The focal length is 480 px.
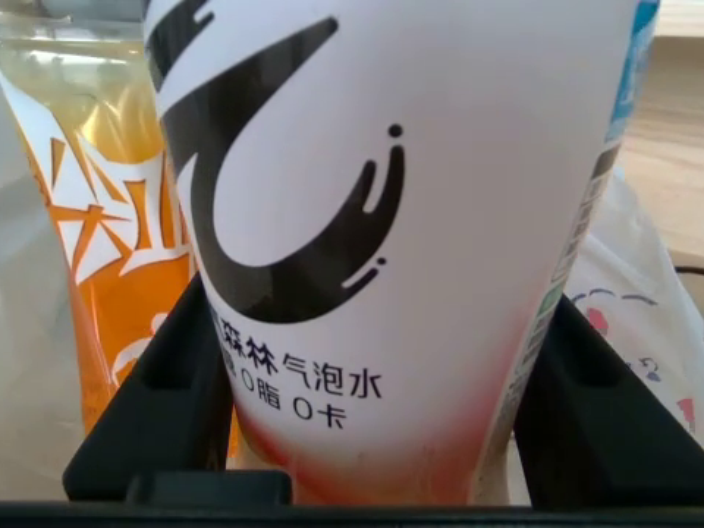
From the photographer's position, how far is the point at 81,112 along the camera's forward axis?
107 millimetres

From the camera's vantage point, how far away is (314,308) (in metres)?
0.063

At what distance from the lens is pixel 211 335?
0.090 m

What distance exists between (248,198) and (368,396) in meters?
0.033

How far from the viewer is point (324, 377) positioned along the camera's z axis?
6.9 centimetres

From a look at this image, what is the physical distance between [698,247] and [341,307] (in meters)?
0.434

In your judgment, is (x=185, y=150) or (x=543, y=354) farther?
(x=543, y=354)

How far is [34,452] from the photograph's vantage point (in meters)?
0.169

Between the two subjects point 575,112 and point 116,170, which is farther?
point 116,170

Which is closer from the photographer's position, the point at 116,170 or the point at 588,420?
the point at 588,420

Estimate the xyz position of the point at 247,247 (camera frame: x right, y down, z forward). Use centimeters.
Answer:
(-1.4, -0.2, 6.3)

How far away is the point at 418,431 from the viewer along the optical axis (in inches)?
2.91

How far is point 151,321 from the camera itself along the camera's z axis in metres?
0.139

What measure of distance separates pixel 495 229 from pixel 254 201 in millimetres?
29

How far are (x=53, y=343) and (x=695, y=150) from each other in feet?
1.432

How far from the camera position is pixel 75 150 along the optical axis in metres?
0.112

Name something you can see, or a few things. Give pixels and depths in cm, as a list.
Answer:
- orange tea bottle [97, 251]: 12.7 cm

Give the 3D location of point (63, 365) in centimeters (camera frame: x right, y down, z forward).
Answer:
(-11.1, 3.9, 18.0)
